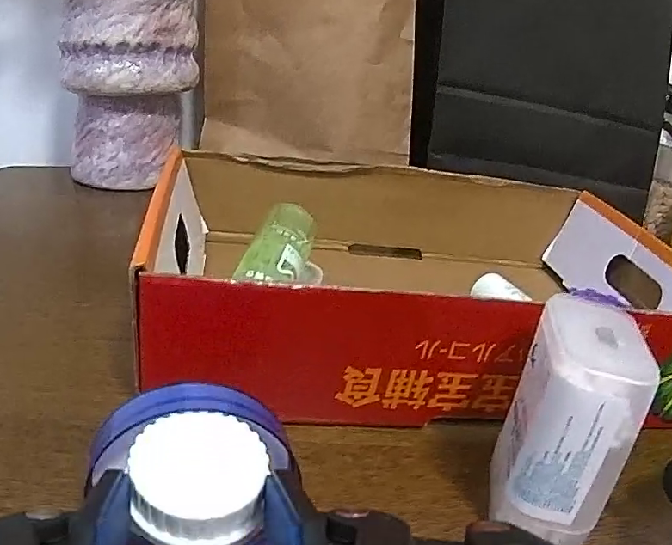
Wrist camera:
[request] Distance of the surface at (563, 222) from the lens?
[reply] 511 millimetres
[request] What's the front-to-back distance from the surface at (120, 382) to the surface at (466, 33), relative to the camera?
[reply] 263 millimetres
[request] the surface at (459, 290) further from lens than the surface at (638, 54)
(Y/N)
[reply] N
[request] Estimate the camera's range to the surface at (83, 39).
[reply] 502 millimetres
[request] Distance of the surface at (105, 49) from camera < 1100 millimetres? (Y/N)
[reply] Y
